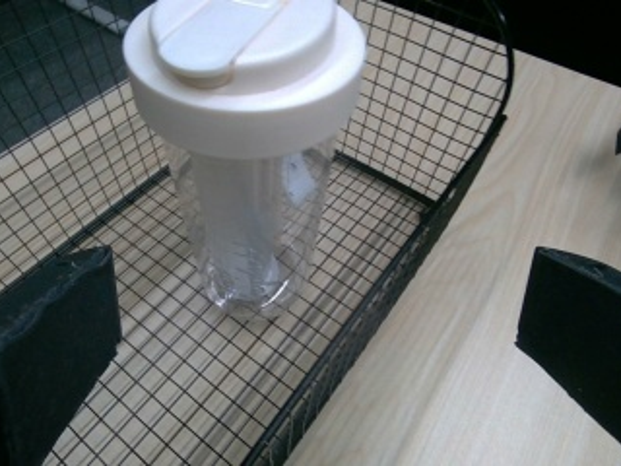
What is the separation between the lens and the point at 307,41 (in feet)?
0.422

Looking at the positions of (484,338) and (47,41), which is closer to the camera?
(484,338)

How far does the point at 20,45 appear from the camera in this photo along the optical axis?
1.458 metres

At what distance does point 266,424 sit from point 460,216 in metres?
0.214

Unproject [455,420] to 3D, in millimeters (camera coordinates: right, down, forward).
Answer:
(84, 110, 252)

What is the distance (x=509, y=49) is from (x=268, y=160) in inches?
6.42

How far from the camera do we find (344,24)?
149 millimetres

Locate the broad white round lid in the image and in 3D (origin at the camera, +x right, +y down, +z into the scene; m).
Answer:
[247,154], at (-0.021, -0.025, 0.135)

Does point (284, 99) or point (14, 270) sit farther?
point (14, 270)

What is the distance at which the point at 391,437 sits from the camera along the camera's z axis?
0.798 ft

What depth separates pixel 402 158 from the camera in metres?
0.374

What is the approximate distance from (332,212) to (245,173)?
0.618 feet

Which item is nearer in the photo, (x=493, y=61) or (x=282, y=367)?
(x=282, y=367)

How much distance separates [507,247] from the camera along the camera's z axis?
1.073ft

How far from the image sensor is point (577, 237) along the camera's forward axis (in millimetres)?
336

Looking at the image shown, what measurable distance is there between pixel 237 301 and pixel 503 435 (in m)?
0.171

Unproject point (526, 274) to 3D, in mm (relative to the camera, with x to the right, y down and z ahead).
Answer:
(155, 30, 314)

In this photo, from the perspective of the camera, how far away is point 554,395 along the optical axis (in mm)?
264

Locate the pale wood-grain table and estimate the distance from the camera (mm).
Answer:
[491,321], 291 mm
